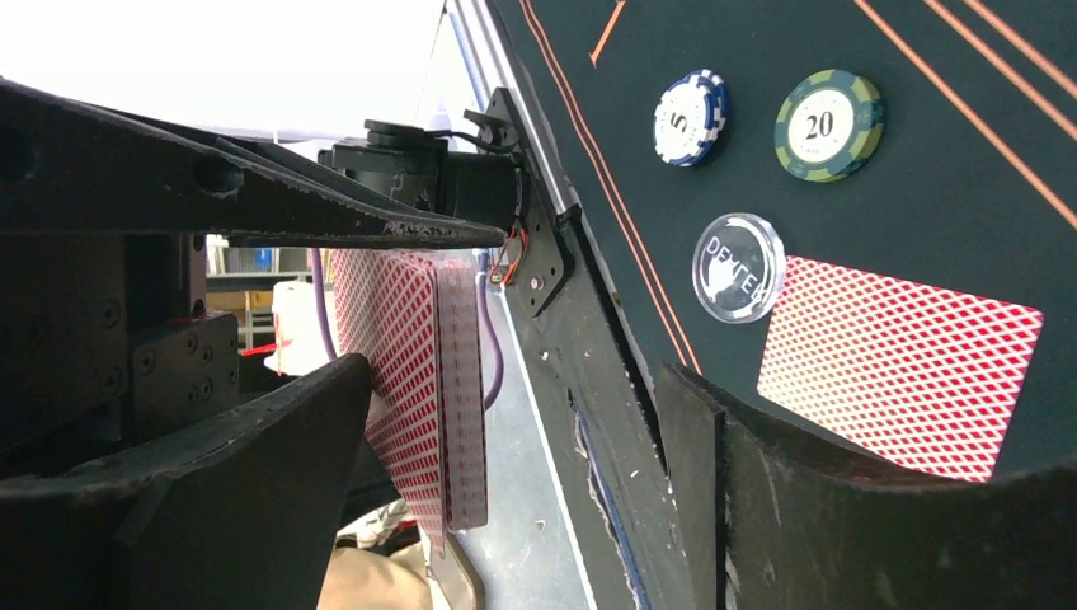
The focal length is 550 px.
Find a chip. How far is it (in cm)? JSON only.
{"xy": [828, 126], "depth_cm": 20.0}
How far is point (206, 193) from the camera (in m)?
0.10
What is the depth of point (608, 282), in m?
0.36
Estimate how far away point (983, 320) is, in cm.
16.5
